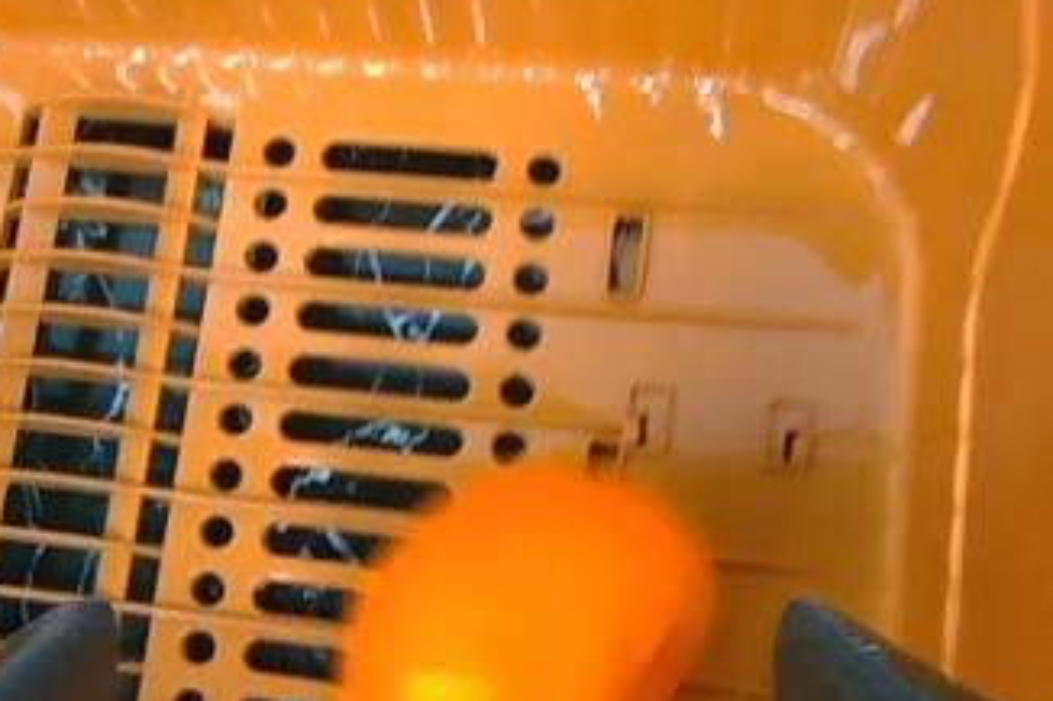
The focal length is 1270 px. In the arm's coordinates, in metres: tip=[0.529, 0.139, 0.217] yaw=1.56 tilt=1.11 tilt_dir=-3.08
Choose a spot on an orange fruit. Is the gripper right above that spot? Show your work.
Orange fruit: at (528, 631)
Spot straight below the gripper: (526, 694)
Offset right in the picture ≈ 0.000 m
Offset up in the picture ≈ 0.014 m
Picture right, in the arm's axes = (cos(yaw), sin(yaw)) = (cos(1.56), sin(1.56)) = (0.011, 1.000)
Picture up, in the arm's axes = (-sin(yaw), cos(yaw)) = (-1.000, 0.011)
Move = offset right × picture right + offset up × picture up = 0.000 × (0.011, 1.000) + 0.014 × (-1.000, 0.011) = (-0.014, 0.000) m
Goal = tip + move = (0.529, 0.139) + (-0.014, 0.000) = (0.515, 0.139) m
Length of the move = √((-0.014)² + 0.000²) = 0.014 m
Lined up (within 0.02 m)? 0.014 < 0.02, so yes
